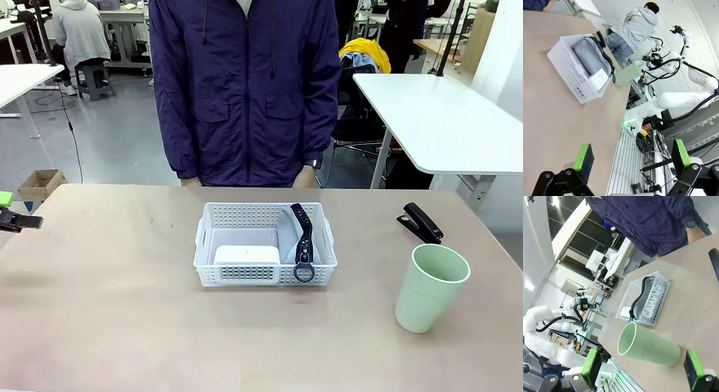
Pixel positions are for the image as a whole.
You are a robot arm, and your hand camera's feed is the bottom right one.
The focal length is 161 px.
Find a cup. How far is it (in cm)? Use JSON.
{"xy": [648, 346], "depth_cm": 36.8}
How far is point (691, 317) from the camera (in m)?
0.451
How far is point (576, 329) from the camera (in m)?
2.384
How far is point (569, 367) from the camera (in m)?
0.901
